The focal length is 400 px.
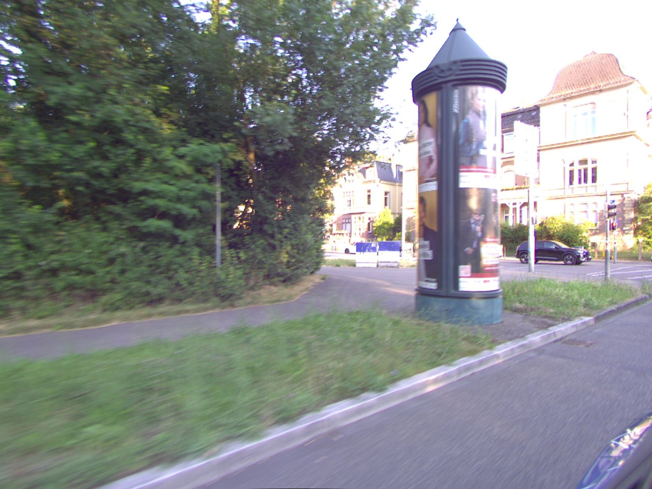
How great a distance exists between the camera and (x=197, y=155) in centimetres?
785

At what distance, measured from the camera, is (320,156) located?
1180cm

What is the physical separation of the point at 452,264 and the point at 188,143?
532cm

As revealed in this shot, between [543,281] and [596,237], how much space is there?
33375mm

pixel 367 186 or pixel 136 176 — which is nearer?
pixel 136 176

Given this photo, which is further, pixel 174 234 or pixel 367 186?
pixel 367 186

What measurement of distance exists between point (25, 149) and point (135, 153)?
193 centimetres

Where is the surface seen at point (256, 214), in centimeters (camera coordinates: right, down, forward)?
(-194, -79, 1117)

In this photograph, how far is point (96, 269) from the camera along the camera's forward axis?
7.12 metres

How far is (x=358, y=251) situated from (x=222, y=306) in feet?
47.4

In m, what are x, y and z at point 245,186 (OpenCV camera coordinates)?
(-2.33, -1.62, 11.57)

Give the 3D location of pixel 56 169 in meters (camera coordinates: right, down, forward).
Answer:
(-4.68, -1.25, 6.70)

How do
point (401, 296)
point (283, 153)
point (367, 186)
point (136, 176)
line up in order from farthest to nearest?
point (367, 186) > point (283, 153) > point (401, 296) > point (136, 176)

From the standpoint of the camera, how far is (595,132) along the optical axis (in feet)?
130

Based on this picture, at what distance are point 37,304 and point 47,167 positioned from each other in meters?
2.42

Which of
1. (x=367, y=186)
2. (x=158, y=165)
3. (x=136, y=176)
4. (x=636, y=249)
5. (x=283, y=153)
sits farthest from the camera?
(x=367, y=186)

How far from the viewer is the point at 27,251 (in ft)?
21.2

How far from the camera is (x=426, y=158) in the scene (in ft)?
24.4

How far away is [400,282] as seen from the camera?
12.9 meters

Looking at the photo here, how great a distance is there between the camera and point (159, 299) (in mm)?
7974

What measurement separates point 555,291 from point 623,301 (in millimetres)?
1560

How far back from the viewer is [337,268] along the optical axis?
718 inches

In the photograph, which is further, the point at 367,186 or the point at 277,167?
the point at 367,186
